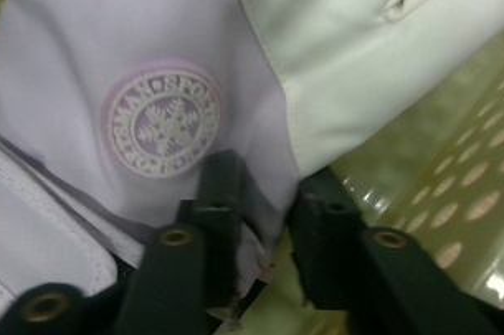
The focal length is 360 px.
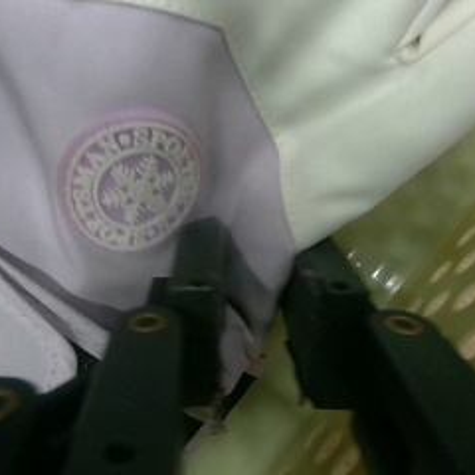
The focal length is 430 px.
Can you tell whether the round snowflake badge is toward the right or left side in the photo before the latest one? left
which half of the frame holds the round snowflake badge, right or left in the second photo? left
